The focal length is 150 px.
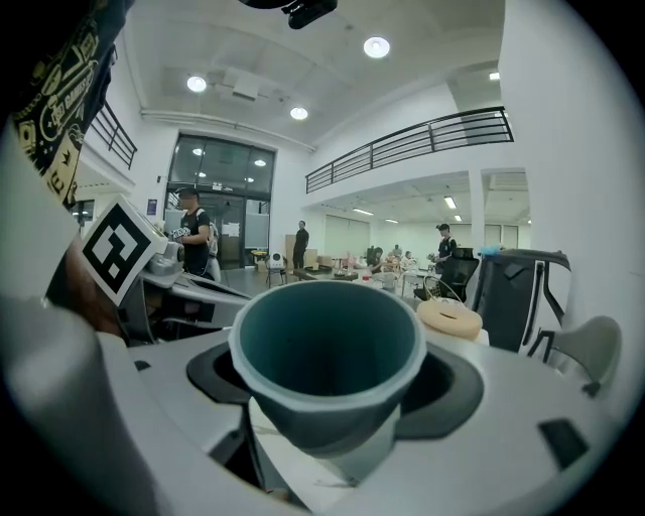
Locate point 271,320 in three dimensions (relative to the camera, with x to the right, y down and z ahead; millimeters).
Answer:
(-32, 38, 82)

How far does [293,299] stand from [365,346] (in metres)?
0.057

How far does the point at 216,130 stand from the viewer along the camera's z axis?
11.631ft

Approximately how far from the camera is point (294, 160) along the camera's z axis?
17.579 ft

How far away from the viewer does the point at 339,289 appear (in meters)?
0.094

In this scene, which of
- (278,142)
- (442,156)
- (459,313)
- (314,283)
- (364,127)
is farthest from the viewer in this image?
(278,142)

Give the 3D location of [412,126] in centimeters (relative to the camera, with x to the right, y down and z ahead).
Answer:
(186.2, -282.4, 244.6)

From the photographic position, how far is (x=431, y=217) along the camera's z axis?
4813mm

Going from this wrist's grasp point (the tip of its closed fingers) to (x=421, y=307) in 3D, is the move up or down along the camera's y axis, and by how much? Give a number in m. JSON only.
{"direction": "down", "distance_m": 0.130}

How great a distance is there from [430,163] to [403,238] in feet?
12.707

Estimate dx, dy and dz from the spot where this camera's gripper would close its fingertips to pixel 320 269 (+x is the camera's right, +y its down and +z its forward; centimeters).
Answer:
(-7.3, 12.7, 192.8)

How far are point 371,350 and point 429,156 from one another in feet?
11.388

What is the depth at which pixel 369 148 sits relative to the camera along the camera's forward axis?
3.483 metres

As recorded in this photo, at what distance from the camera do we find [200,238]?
4.371 feet

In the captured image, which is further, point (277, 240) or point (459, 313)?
point (277, 240)

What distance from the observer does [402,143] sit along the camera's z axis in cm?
275.2

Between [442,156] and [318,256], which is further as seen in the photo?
[318,256]

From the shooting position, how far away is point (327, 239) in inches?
265.52

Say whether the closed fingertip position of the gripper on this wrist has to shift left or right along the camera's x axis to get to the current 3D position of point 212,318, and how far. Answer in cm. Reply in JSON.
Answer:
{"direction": "left", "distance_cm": 10.8}

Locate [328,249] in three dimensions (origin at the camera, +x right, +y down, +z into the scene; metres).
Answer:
(0.048, -0.305, 6.802)

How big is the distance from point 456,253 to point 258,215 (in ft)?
18.826

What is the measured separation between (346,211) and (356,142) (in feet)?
10.173

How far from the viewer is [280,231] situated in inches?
217.04

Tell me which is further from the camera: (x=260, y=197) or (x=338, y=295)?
(x=260, y=197)

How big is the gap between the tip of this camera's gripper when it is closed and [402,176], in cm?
348.4

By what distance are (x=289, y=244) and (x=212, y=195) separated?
128.18 inches

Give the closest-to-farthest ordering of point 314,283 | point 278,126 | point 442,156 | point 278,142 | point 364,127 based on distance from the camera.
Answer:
point 314,283 → point 442,156 → point 364,127 → point 278,126 → point 278,142
